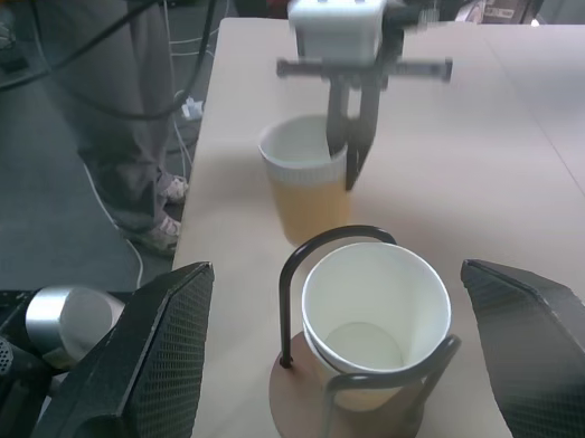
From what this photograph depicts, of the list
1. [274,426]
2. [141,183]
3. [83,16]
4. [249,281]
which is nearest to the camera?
[274,426]

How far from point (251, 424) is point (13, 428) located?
0.664ft

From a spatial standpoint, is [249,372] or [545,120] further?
[545,120]

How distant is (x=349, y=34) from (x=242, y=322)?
0.210 metres

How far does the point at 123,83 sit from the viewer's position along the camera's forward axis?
956 mm

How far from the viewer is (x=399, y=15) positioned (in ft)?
0.732

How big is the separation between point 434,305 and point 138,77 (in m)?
0.965

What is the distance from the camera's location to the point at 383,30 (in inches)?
8.82

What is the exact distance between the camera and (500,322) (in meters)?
0.084

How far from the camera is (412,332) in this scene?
0.255m

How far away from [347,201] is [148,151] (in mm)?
922

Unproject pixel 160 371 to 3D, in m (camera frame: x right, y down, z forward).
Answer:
(-0.020, 0.024, 0.068)

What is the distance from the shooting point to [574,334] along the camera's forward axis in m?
0.065

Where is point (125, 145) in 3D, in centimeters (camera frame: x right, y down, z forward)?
(-40.2, -17.6, 107.7)

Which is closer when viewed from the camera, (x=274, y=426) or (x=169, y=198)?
(x=274, y=426)

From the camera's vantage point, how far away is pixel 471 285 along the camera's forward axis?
99 millimetres

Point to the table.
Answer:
[571,112]

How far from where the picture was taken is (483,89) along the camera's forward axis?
551 millimetres
